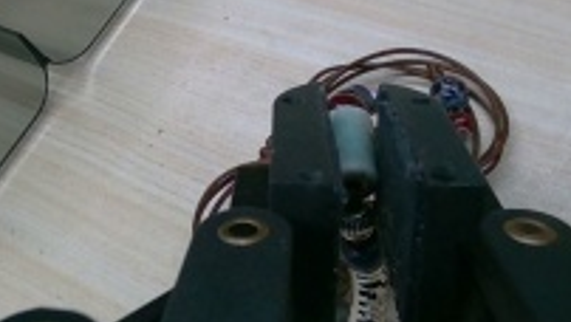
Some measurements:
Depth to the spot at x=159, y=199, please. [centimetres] 16.9 centimetres
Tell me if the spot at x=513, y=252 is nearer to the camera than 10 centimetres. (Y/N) Y
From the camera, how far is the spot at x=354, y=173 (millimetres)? 94 millimetres
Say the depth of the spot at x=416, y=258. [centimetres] 7.7 centimetres
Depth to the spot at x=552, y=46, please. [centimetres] 15.9 centimetres
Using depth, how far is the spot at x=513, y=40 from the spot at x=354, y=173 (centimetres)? 9.2 centimetres
